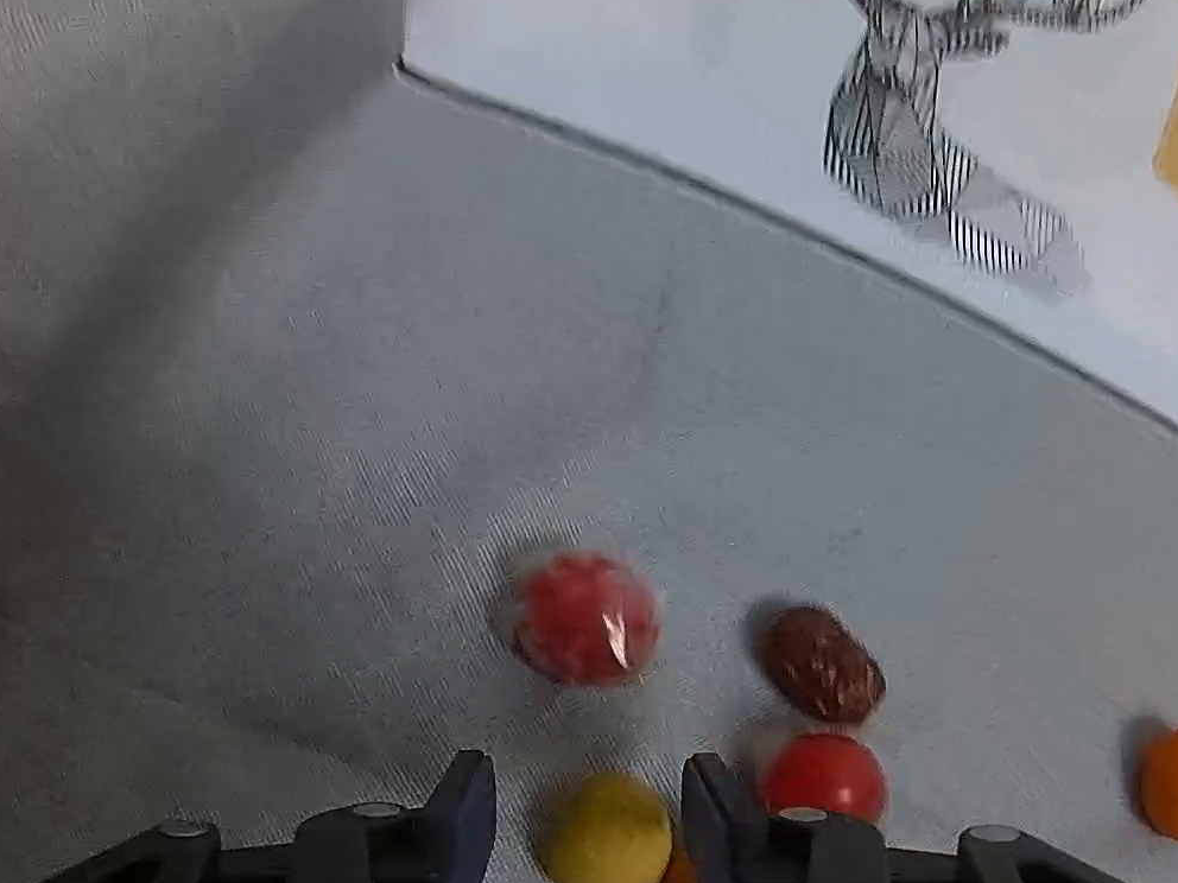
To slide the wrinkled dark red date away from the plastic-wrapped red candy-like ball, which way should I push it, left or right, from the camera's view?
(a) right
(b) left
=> a
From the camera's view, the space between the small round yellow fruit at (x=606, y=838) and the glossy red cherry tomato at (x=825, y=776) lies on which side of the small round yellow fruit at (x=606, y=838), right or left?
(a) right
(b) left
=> a
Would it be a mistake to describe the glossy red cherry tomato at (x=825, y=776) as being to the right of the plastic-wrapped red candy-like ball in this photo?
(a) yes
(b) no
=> b
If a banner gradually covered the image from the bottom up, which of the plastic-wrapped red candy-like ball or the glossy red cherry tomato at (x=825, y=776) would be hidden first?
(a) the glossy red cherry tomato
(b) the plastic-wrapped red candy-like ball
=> a
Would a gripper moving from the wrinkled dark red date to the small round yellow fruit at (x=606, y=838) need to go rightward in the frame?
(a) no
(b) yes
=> a
